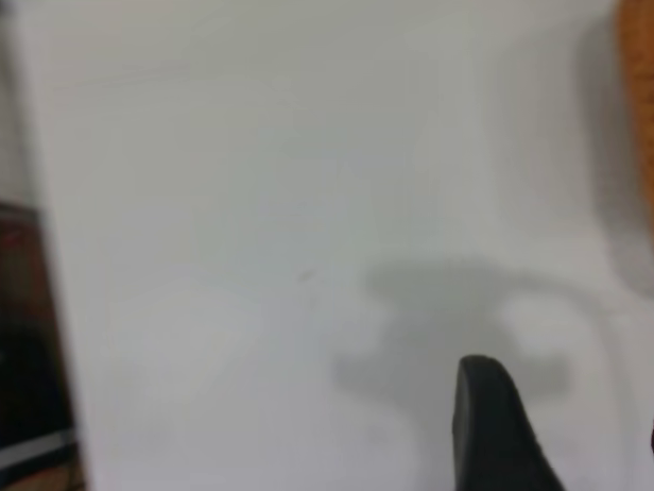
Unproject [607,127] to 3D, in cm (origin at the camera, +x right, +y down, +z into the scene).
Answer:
(19.8, -8.3, 46.1)

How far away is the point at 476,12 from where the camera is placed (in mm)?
487

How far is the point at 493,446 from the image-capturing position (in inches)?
3.66

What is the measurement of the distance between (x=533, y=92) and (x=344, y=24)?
0.152 metres

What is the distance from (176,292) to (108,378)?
0.090 metres

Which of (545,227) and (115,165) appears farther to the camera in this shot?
(115,165)

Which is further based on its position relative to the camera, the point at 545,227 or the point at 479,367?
the point at 545,227

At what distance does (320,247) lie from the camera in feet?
1.641

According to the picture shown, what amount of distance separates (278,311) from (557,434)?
0.219m

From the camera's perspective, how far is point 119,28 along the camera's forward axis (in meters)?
0.549

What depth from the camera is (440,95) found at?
488mm

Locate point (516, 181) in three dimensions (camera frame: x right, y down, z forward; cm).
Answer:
(13.7, -4.7, 47.2)

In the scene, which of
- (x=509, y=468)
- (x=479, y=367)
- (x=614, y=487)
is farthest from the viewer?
(x=614, y=487)

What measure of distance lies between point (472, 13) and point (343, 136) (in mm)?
131

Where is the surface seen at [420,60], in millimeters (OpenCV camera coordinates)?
(71, -140, 493)

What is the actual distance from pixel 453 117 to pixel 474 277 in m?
0.120

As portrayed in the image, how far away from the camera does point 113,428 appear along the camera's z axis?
52.8 cm

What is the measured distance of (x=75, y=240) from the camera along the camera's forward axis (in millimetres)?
546

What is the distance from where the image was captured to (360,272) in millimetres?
492

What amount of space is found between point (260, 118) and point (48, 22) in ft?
0.690

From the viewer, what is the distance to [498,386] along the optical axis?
110 millimetres

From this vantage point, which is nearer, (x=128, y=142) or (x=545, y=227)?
(x=545, y=227)

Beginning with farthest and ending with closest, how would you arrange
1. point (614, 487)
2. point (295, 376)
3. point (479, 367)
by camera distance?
1. point (295, 376)
2. point (614, 487)
3. point (479, 367)
